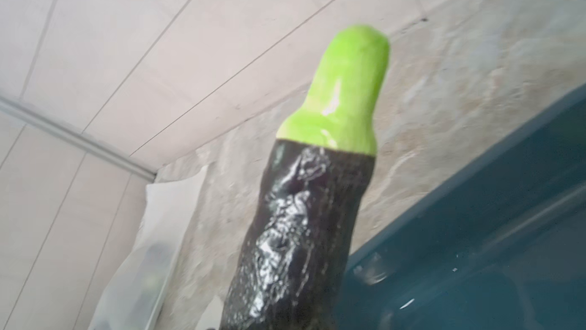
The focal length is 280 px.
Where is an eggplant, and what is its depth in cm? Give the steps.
Pixel: (299, 236)
Edge pixels: (256, 211), (352, 234)
Apparent size = sqrt((352 - 256)^2 + (234 - 211)^2) = 99 px
Physical size: about 2.7 cm
Distance from the camera = focal length * physical size / apparent size = 280 * 2.7 / 99 = 7.6 cm
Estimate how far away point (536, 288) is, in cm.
18.4
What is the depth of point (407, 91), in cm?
31.6
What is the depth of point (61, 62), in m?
0.524
